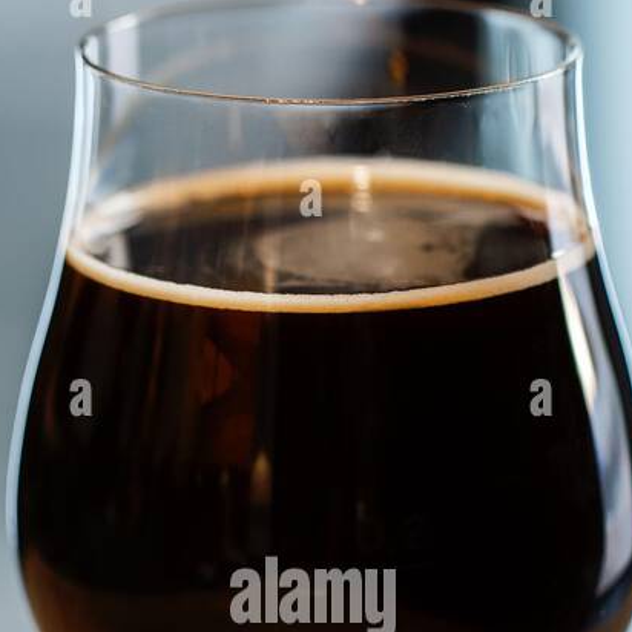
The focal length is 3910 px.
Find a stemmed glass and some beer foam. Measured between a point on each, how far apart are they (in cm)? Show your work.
Stemmed glass: at (332, 556), depth ≈ 47.2 cm
Beer foam: at (333, 183), depth ≈ 48.6 cm
Difference in the image plane ≈ 4.7 cm
Depth difference = 48.6 - 47.2 = 1.4 cm
Straight-line distance = sqrt(difference in the image plane^2 + depth difference^2) = sqrt(4.7^2 + 1.4^2) = 4.9 cm
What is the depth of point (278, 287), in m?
0.474
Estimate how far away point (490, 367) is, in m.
0.479
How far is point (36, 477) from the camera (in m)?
0.499
